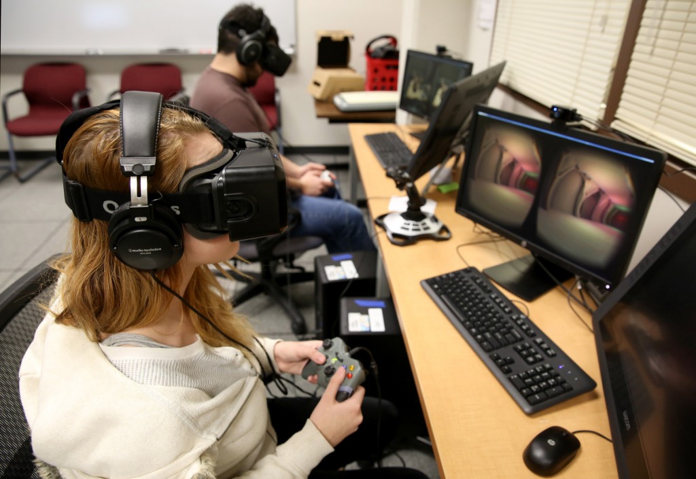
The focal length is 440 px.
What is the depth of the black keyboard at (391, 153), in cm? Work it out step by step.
Edges: (365, 135), (409, 163)
True size ≈ 25.7 cm
Apparent size = √((409 − 365)² + (163 − 135)²) = 52 px
Depth = focal length × true size ÷ apparent size = 440 × 25.7 ÷ 52 = 217.5 cm
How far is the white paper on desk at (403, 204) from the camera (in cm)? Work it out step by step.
Edges: (388, 203), (436, 205)
True size ≈ 18.1 cm
Apparent size = √((436 − 388)² + (205 − 203)²) = 48 px
Depth = focal length × true size ÷ apparent size = 440 × 18.1 ÷ 48 = 165.9 cm
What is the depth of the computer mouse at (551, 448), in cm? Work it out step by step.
Edges: (529, 470), (573, 433)
True size ≈ 10.0 cm
Apparent size = √((573 − 529)² + (470 − 433)²) = 57 px
Depth = focal length × true size ÷ apparent size = 440 × 10.0 ÷ 57 = 77.2 cm
